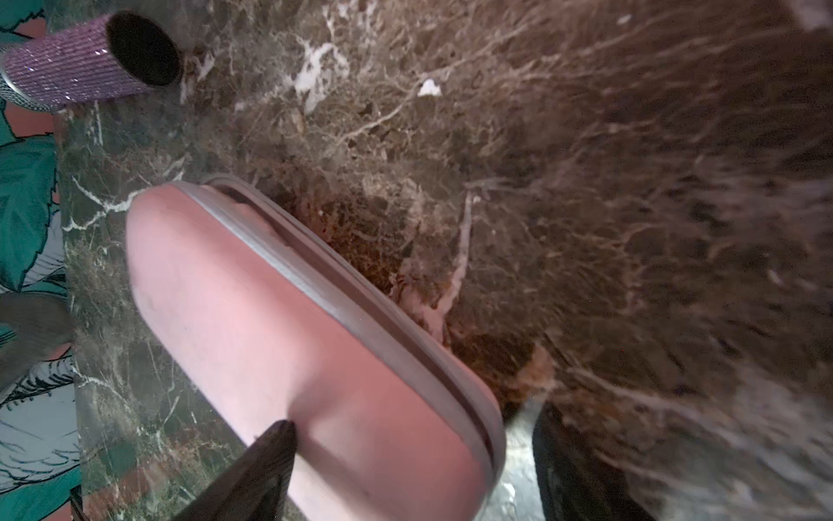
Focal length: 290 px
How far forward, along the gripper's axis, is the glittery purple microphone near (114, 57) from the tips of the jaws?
13.0 centimeters
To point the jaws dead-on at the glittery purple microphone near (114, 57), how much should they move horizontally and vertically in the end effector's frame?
left by 16.7 centimeters, up by 11.3 centimeters
